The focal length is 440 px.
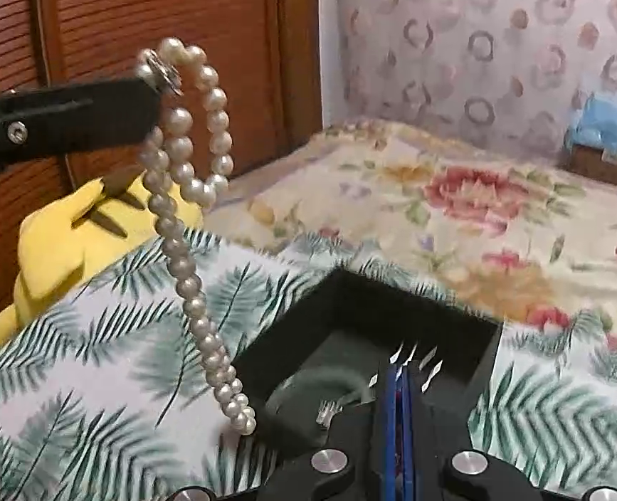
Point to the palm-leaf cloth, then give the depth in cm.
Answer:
(81, 413), 30.1 cm

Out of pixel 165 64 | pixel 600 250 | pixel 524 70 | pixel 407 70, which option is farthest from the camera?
pixel 407 70

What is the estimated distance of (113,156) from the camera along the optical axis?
3.116ft

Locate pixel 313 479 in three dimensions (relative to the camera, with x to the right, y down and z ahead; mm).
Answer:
(-1, 41, 72)

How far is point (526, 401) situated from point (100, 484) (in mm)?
302

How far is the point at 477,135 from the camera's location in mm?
1958

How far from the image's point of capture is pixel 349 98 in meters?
2.31

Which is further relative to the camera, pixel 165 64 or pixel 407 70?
pixel 407 70

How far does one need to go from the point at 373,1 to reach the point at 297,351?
6.914ft

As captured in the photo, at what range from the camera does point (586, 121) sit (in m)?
1.56

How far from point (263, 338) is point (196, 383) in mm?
87

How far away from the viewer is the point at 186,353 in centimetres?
34.5

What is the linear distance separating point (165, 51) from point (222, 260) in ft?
1.12

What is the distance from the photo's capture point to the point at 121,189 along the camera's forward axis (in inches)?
29.32

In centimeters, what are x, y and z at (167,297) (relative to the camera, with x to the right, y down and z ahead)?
(-13.9, 4.3, 41.2)

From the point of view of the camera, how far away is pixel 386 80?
212.0 cm

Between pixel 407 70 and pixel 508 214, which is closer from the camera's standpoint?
pixel 508 214

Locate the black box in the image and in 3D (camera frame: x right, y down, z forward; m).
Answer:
(273, 349), at (-0.024, 0.065, 0.285)

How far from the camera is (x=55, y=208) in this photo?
26.21 inches
